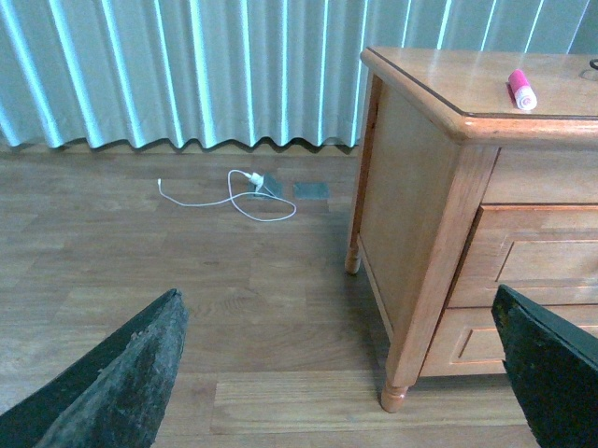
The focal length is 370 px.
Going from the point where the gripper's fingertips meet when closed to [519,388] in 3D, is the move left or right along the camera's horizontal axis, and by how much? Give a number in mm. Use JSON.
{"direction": "right", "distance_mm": 44}

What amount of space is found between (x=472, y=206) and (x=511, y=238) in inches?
2.86

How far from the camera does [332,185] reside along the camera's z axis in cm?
135.0

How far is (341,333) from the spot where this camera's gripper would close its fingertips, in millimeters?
714

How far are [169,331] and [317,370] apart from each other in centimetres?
66.5

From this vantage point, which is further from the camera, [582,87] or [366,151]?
[366,151]

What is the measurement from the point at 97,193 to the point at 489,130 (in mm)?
1230

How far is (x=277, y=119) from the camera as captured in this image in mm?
1517

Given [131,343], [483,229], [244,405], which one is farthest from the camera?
[244,405]

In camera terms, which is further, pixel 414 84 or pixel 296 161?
pixel 296 161

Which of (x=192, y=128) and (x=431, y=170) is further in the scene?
(x=192, y=128)

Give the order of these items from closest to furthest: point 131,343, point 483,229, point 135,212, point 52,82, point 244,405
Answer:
1. point 131,343
2. point 483,229
3. point 244,405
4. point 135,212
5. point 52,82

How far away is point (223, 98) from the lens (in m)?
1.457

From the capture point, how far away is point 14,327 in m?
0.768

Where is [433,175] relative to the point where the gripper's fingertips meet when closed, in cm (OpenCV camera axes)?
(13.9, -8.0, 30.7)

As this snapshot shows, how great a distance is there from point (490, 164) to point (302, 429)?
0.499 meters

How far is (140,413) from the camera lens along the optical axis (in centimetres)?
8.0

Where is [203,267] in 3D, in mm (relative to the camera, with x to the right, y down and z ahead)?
(-242, 97, 946)

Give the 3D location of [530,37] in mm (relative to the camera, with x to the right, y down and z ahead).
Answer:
(810, -670, 1291)

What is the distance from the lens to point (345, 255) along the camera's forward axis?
100.9 cm

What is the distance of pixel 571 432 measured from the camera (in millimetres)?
73

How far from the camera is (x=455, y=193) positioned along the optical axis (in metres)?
0.373

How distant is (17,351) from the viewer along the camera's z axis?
72.1cm

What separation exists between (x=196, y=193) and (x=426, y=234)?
37.91 inches

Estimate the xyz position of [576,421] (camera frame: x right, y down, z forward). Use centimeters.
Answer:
(5.4, 3.7, 7.1)

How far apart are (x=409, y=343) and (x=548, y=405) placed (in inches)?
18.07

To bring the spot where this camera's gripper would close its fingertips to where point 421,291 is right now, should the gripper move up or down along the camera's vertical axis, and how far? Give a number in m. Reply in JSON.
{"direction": "down", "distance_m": 0.055}
